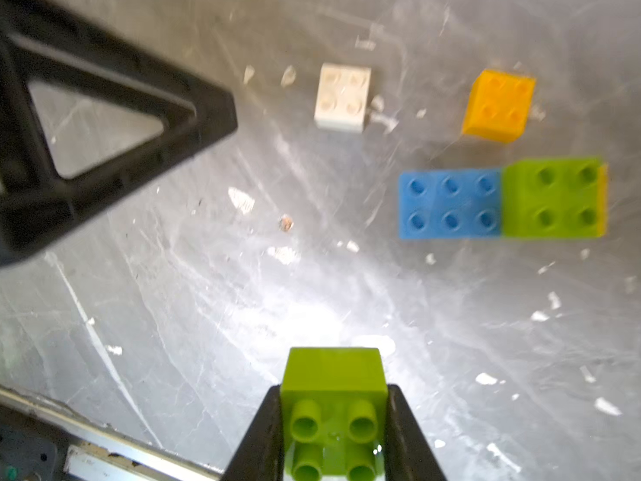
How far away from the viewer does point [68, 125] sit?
~23.0 centimeters
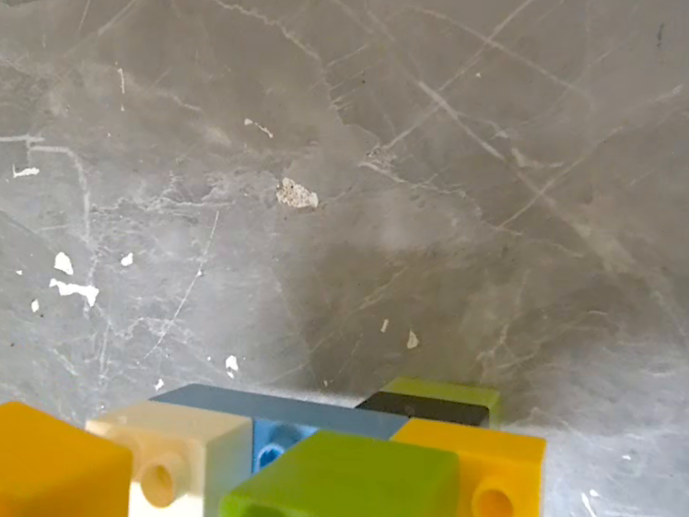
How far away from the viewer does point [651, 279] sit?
~15.4 centimeters
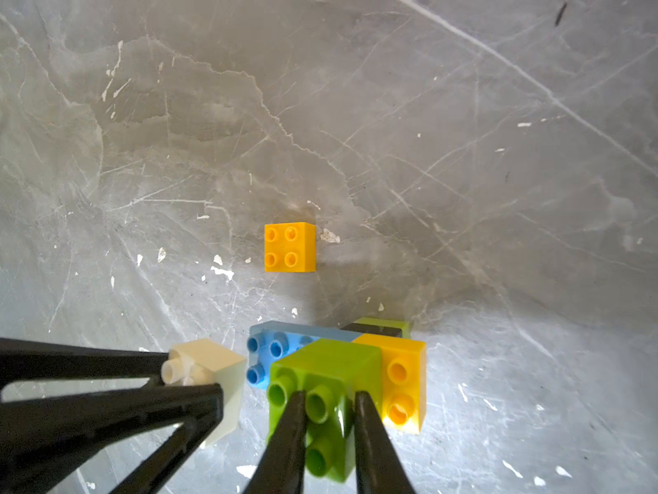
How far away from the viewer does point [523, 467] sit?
~14.7 centimeters
